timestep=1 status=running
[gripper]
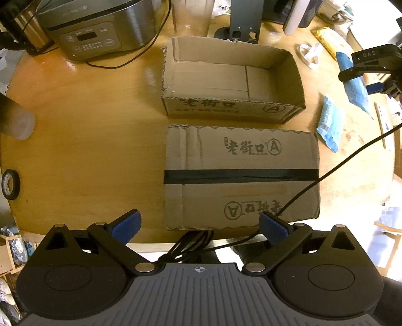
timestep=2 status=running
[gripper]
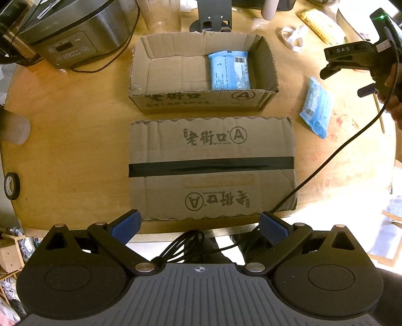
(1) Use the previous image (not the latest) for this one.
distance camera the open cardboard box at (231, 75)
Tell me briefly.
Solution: Somewhere near 31.4 centimeters.
